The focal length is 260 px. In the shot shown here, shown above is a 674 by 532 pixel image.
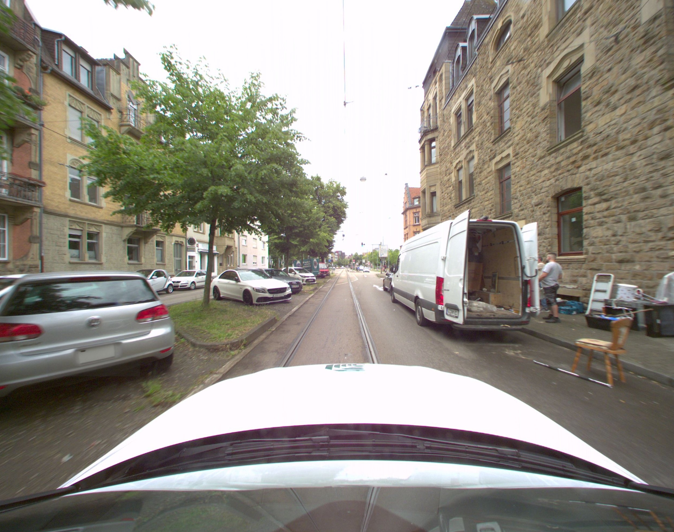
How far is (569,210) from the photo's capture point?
7.82 m

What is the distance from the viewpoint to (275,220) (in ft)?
25.9

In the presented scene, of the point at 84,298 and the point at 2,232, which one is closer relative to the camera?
the point at 84,298

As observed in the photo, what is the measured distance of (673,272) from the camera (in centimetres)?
509

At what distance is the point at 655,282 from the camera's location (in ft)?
17.7

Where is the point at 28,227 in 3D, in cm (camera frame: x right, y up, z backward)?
(-1458, 179, -1274)

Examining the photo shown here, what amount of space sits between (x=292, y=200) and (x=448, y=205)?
40.8ft

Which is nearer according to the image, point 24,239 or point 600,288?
point 600,288

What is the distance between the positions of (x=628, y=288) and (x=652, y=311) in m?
1.24

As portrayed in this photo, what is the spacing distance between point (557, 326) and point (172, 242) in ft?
86.4

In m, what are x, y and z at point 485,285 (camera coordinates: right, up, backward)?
(4.04, -0.53, -7.01)

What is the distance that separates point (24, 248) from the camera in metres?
12.6

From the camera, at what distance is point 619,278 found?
20.2ft

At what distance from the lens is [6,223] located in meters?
12.0

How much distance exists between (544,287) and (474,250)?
190 centimetres

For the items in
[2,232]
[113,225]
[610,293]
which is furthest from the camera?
[113,225]

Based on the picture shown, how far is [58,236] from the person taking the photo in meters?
14.2

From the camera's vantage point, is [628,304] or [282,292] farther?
[282,292]

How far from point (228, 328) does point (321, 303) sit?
5.60m

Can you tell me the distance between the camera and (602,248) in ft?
21.5

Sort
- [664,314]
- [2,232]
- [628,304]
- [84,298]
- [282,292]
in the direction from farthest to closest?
[2,232] → [282,292] → [628,304] → [664,314] → [84,298]

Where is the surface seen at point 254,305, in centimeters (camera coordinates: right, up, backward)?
(-317, -150, -1020)

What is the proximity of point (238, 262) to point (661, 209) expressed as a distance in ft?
126
